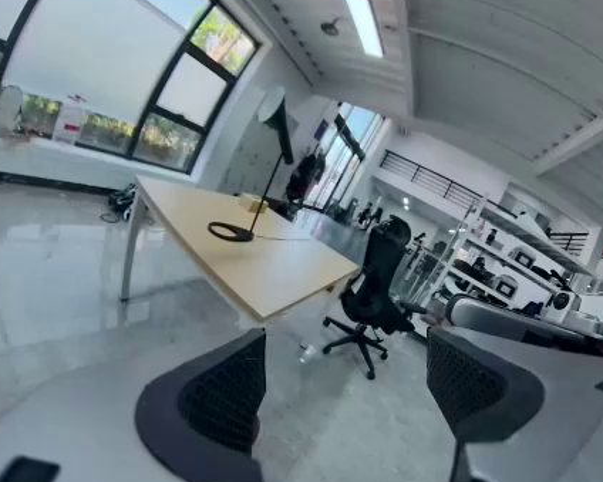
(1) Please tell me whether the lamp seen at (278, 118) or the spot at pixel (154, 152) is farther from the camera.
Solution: the spot at pixel (154, 152)
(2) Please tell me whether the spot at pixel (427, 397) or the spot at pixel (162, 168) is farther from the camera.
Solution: the spot at pixel (162, 168)
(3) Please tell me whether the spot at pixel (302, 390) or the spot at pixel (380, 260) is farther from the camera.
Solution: the spot at pixel (380, 260)
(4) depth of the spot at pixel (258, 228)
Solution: 3.8 ft
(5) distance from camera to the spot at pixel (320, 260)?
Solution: 3.7 ft
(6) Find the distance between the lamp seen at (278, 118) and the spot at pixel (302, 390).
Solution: 4.6 ft
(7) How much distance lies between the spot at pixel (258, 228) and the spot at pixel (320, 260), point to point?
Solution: 1.2 ft
